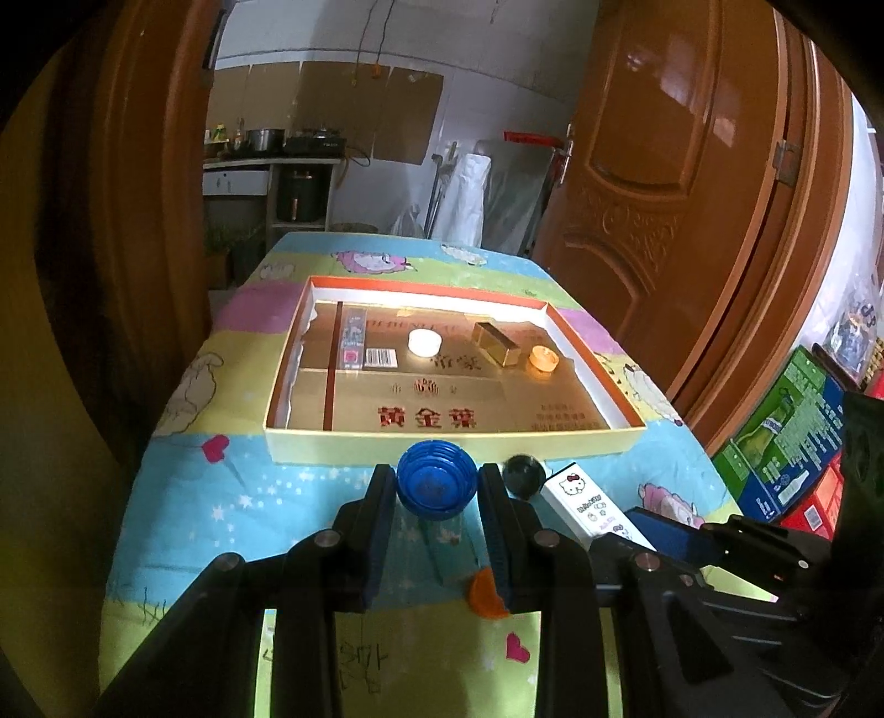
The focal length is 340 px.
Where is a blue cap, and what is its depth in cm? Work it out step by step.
Position in the image: (437, 477)
Endpoints: (437, 439), (437, 520)
Span in pixels = 520 − 439 = 81 px
Physical span ≈ 3.0 cm
Depth = focal length × physical span / span in pixels = 340 × 3.0 / 81 = 12.6 cm
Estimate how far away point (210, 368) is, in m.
0.24
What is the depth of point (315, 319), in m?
0.33
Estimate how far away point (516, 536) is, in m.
0.08
